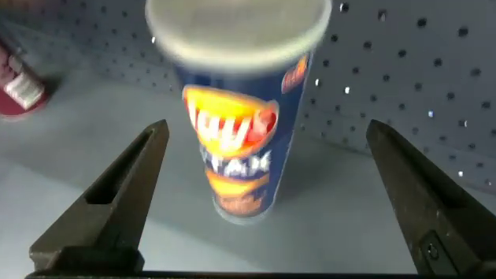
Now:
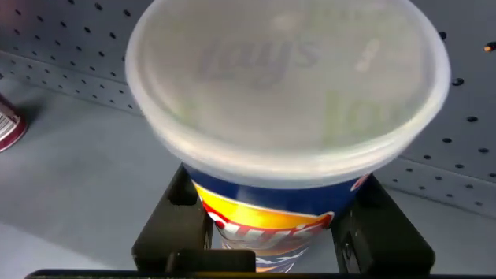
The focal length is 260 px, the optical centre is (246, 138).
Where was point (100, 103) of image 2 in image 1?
[112, 77]
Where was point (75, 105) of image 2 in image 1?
[91, 78]
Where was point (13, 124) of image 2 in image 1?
[40, 90]
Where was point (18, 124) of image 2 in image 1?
[43, 91]
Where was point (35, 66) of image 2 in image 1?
[56, 43]
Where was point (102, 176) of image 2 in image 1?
[114, 137]
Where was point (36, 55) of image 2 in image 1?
[58, 33]
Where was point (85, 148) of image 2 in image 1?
[99, 114]
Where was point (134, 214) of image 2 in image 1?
hidden
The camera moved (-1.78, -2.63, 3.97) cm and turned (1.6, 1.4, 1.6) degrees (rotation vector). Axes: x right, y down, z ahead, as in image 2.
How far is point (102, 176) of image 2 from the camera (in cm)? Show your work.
Match in image 1: (114, 137)
Lens distortion: small
With the camera's turn undone = (114, 137) rotated by (-1.6, -1.4, -1.6) degrees = (106, 148)
Parallax in y = 148 - 176 = -28 px
Pixels from centre = 148 - 138 = 10 px
Depth = (focal length * move down - pixels from centre * move ahead) / parallax = (260 * (-2.63) - 10 * 3.97) / (-28) = (-683.8 - 39.7) / (-28) = -723.5 / (-28) = 25.8 cm
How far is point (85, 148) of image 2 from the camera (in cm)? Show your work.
Match in image 1: (99, 114)
Lens distortion: small
With the camera's turn undone = (99, 114) rotated by (-1.6, -1.4, -1.6) degrees = (90, 125)
Parallax in y = 125 - 148 = -23 px
Pixels from centre = 125 - 138 = -13 px
Depth = (focal length * move down - pixels from centre * move ahead) / parallax = (260 * (-2.63) - (-13) * 3.97) / (-23) = (-683.8 - (-51.61)) / (-23) = -632.19 / (-23) = 27.5 cm
